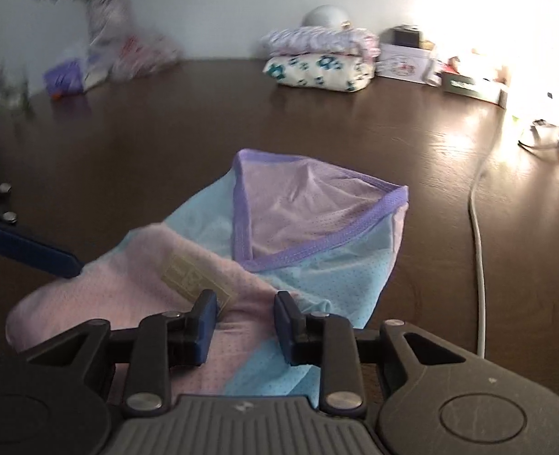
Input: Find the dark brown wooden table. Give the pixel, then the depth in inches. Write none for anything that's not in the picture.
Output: x=164, y=139, 14.6 inches
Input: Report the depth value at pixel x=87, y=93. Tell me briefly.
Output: That's 25.0 inches.
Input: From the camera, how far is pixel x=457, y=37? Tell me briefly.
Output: 20.2 inches.
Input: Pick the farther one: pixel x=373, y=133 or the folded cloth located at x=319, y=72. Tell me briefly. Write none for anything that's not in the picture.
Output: That's the folded cloth located at x=319, y=72.
